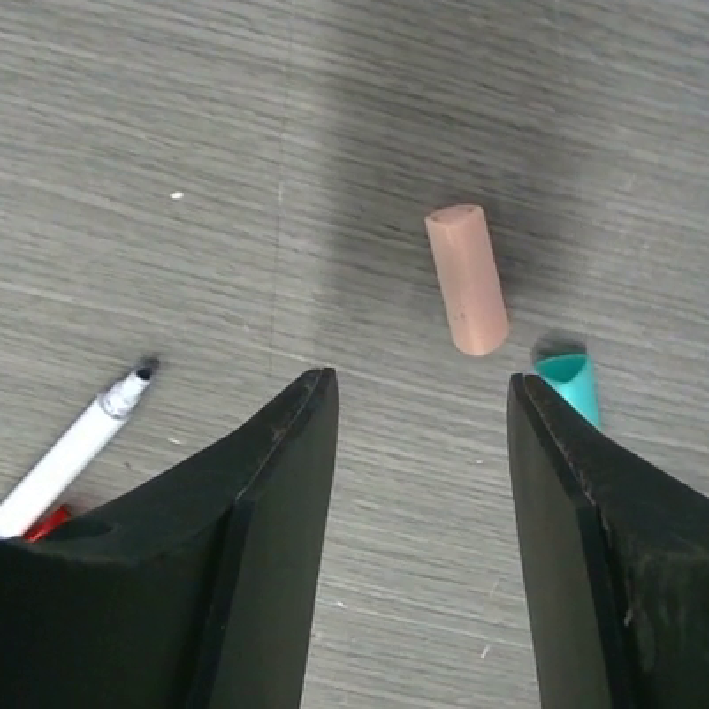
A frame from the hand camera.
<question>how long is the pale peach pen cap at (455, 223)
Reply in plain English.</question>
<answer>around 3.2 centimetres</answer>
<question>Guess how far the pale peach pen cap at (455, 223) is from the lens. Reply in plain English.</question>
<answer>Depth: 15.4 centimetres.</answer>
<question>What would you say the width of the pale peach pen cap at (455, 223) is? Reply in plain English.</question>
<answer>roughly 1.2 centimetres</answer>
